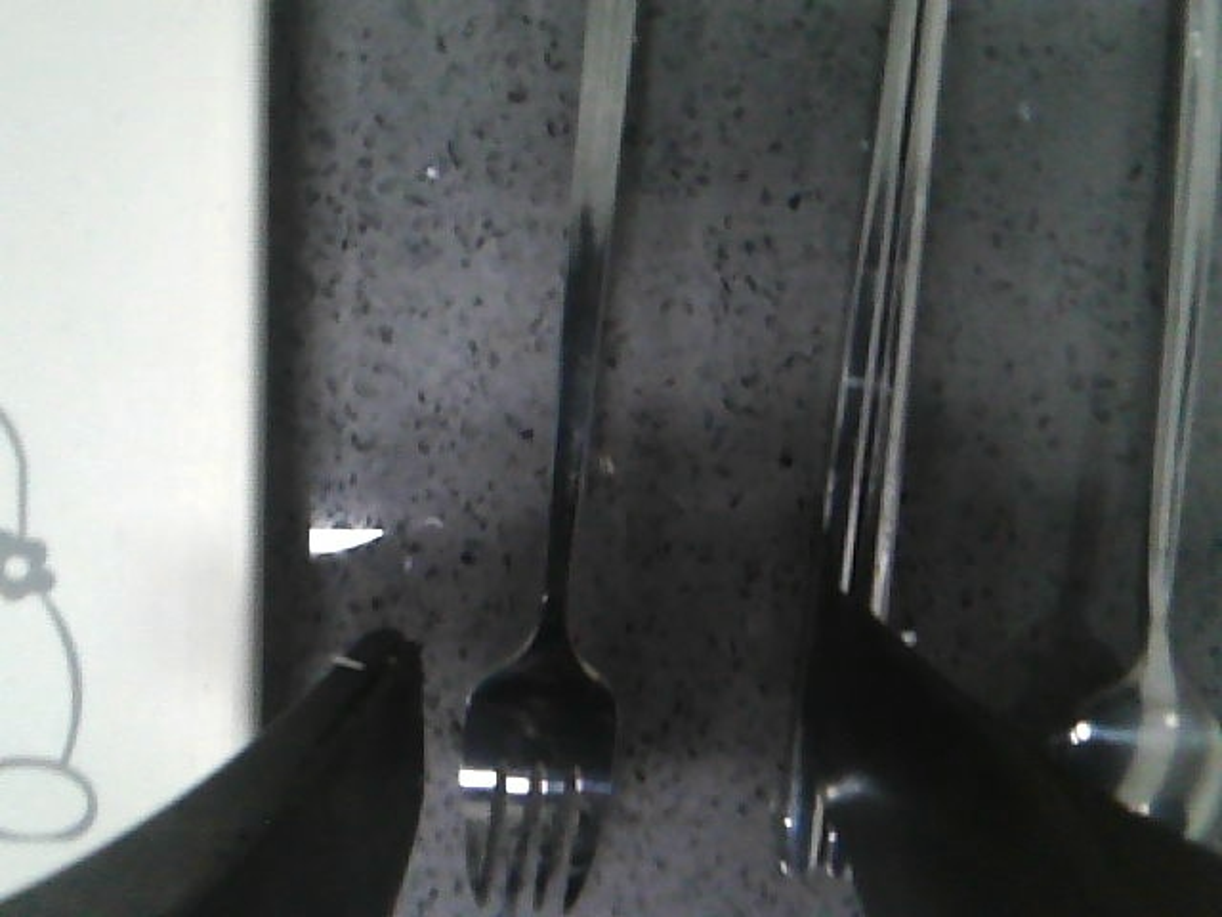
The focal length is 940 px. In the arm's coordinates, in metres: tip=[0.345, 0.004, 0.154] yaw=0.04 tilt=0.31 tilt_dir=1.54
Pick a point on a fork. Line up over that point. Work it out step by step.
Fork: at (556, 633)
Going straight down, the gripper lands at: (621, 617)
Error right in the image: about -0.011 m
Error up in the image: about -0.002 m
Image right, in the arm's axes = (cos(yaw), sin(yaw)) = (cos(0.04), sin(0.04)) = (0.999, 0.040)
Image up, in the arm's axes = (-sin(yaw), cos(yaw)) = (-0.040, 0.999)
Move = error right * image right + error up * image up = -0.011 * (0.999, 0.040) + (-0.002) * (-0.040, 0.999) = (-0.011, -0.002) m
New position = tip + move = (0.345, 0.004) + (-0.011, -0.002) = (0.334, 0.002) m
Length of the move = sqrt((-0.011)^2 + (-0.002)^2) = 0.011 m
Already lined up (within 0.02 m)? 0.011 < 0.02, so yes
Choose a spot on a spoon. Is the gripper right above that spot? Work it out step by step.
Spoon: at (1169, 575)
Going straight down, the gripper lands at: (621, 617)
Error right in the image: about 0.092 m
Error up in the image: about 0.004 m
Image right, in the arm's axes = (cos(yaw), sin(yaw)) = (cos(0.04), sin(0.04)) = (0.999, 0.040)
Image up, in the arm's axes = (-sin(yaw), cos(yaw)) = (-0.040, 0.999)
Move = error right * image right + error up * image up = 0.092 * (0.999, 0.040) + 0.004 * (-0.040, 0.999) = (0.092, 0.008) m
New position = tip + move = (0.345, 0.004) + (0.092, 0.008) = (0.437, 0.012) m
Length of the move = sqrt(0.092^2 + 0.008^2) = 0.092 m
Lined up (within 0.02 m)? 0.092 >= 0.02, so no
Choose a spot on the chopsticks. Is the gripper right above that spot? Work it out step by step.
Chopsticks: at (883, 383)
Going straight down, the gripper lands at: (621, 617)
Error right in the image: about 0.044 m
Error up in the image: about 0.038 m
Image right, in the arm's axes = (cos(yaw), sin(yaw)) = (cos(0.04), sin(0.04)) = (0.999, 0.040)
Image up, in the arm's axes = (-sin(yaw), cos(yaw)) = (-0.040, 0.999)
Move = error right * image right + error up * image up = 0.044 * (0.999, 0.040) + 0.038 * (-0.040, 0.999) = (0.042, 0.040) m
New position = tip + move = (0.345, 0.004) + (0.042, 0.040) = (0.387, 0.044) m
Length of the move = sqrt(0.042^2 + 0.040^2) = 0.058 m
Lined up (within 0.02 m)? 0.058 >= 0.02, so no
